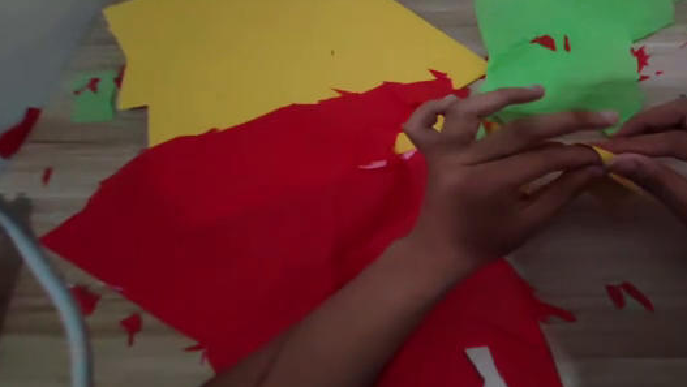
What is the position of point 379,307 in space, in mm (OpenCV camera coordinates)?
(22, 78, 236)

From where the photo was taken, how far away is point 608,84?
25.1cm

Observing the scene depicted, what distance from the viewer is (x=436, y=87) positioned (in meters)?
0.32

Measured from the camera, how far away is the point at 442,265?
219mm

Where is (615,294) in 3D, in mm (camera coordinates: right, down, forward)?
(168, 91, 236)

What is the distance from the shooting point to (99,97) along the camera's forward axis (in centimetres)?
45.3

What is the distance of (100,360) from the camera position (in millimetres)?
374

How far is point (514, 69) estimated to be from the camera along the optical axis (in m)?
0.29

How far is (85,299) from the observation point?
1.276 ft

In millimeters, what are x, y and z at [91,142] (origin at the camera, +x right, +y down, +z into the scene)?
(-197, -63, 447)

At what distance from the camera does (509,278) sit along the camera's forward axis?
0.879 feet

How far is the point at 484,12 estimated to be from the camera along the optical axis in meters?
0.30
